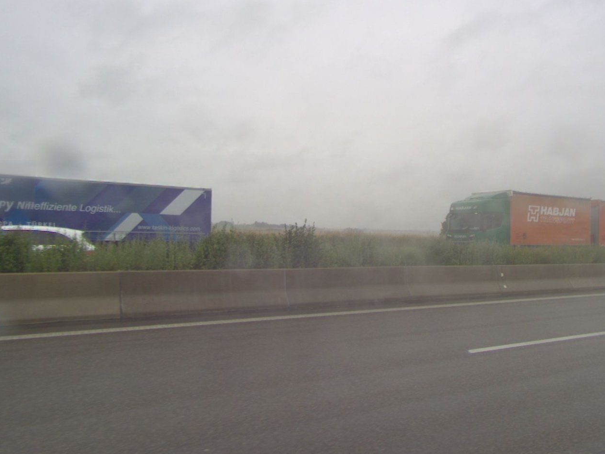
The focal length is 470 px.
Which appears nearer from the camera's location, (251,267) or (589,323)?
(589,323)

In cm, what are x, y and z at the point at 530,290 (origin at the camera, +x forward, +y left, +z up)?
(1452, -699, -186)

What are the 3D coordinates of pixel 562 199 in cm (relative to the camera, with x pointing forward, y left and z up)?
(2735, -1500, 150)

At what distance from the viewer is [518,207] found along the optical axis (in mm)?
25579

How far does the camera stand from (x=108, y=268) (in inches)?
367

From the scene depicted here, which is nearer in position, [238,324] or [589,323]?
[589,323]

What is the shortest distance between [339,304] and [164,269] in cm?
409

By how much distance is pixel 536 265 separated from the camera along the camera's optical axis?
15.1m

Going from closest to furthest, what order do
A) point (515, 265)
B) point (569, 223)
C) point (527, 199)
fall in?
point (515, 265)
point (527, 199)
point (569, 223)

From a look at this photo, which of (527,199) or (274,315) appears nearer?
(274,315)

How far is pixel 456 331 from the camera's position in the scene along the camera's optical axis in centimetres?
759

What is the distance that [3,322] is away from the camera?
7920mm

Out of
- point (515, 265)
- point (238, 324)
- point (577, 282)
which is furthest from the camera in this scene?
point (577, 282)

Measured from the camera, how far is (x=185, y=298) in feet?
31.0

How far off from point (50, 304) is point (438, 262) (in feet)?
31.2

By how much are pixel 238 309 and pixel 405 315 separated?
3.45 metres

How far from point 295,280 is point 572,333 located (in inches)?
219

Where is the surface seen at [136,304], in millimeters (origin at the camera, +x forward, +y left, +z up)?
(8985, 3159, -1413)

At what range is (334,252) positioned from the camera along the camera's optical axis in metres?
12.0

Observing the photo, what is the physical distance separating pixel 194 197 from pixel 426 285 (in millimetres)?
15833

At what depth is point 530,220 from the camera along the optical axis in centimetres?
2593

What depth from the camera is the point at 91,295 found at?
28.6 ft

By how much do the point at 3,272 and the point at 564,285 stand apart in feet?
51.2
